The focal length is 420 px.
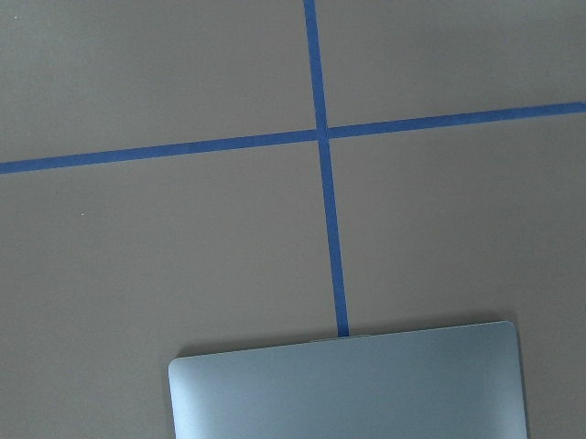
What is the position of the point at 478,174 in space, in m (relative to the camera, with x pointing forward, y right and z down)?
(0.379, 0.165, -0.042)

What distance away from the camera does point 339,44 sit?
379mm

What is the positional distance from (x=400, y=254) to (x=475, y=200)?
82 mm

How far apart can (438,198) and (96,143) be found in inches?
12.20

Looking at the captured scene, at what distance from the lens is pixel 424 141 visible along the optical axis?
0.38 meters

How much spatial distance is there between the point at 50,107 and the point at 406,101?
31.9cm

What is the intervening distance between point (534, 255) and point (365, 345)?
0.17 metres

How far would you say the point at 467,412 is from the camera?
1.199 ft

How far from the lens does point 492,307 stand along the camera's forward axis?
0.38 m

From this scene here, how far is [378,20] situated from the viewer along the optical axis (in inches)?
14.92

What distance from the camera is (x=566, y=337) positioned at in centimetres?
37.7

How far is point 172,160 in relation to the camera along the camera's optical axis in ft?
1.25

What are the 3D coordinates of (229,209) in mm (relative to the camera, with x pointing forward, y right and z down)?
(381, -57, -10)

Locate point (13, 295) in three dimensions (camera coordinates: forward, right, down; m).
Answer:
(0.383, -0.253, 0.067)

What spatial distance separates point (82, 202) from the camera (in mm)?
382

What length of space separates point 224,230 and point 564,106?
0.32 metres

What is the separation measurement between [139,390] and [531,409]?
350 millimetres

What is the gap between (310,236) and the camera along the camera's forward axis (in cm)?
38.1
